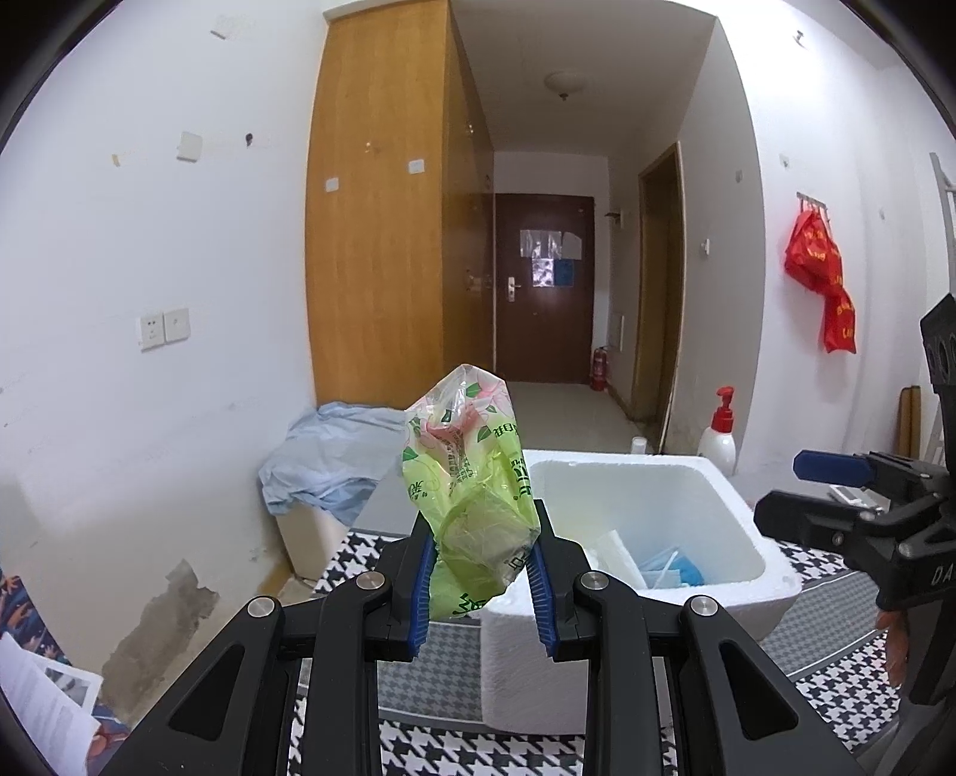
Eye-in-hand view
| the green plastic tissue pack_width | 3.6 cm |
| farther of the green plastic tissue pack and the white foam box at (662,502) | The white foam box |
